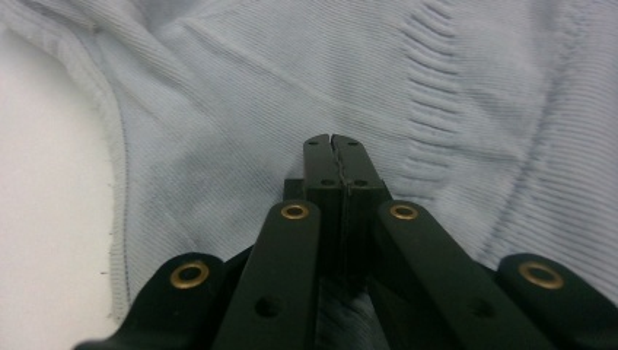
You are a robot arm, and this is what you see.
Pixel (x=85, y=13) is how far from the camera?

0.142 m

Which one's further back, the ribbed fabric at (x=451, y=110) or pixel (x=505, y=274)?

the ribbed fabric at (x=451, y=110)

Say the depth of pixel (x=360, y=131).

0.128 m

